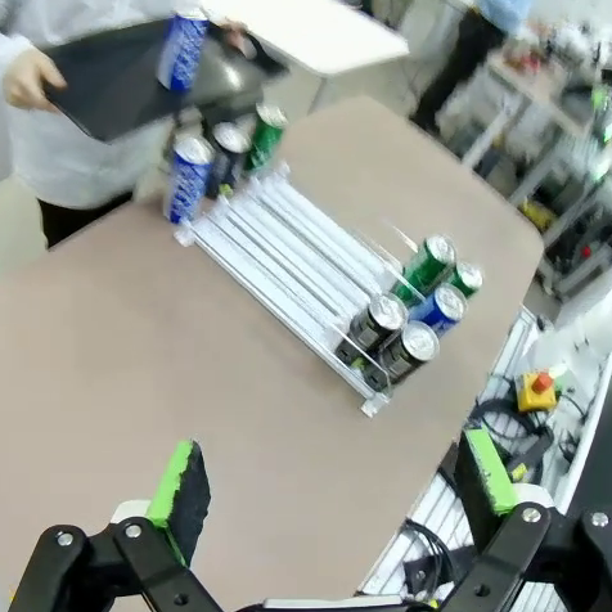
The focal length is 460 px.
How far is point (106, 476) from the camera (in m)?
0.477
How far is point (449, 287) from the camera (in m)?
0.593
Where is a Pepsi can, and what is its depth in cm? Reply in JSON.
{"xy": [441, 311], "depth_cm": 57.1}
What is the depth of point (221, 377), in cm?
58.3
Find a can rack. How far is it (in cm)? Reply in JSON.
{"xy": [310, 270], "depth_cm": 70.8}
